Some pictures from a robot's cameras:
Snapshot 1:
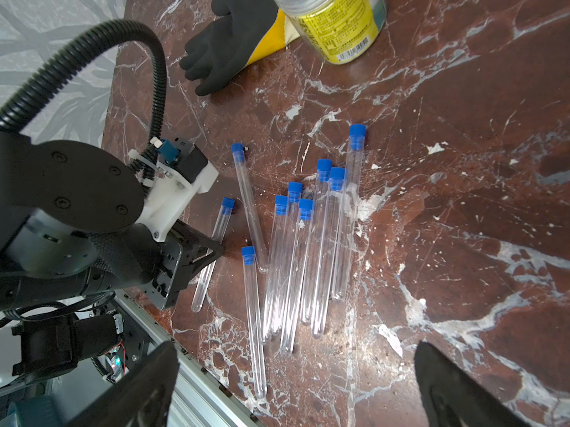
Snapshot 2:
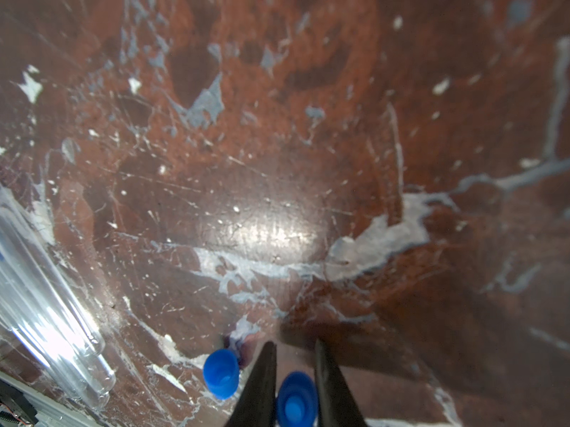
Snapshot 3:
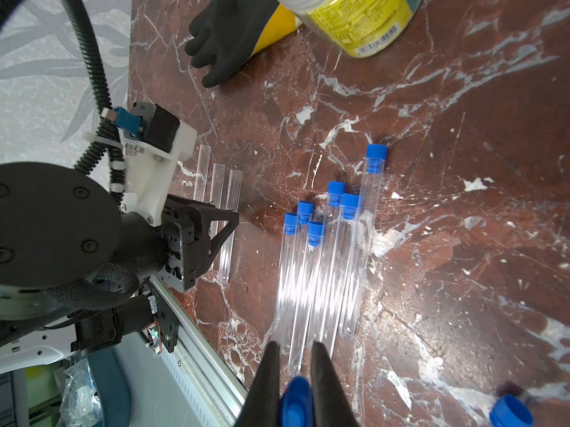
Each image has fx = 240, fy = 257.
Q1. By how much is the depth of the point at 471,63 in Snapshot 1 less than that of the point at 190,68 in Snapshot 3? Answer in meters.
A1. 0.198 m

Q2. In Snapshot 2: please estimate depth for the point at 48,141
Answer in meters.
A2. 0.103 m

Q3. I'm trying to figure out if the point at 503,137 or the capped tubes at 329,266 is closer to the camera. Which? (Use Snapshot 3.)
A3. the point at 503,137

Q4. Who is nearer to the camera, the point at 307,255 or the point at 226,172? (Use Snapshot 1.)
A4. the point at 307,255

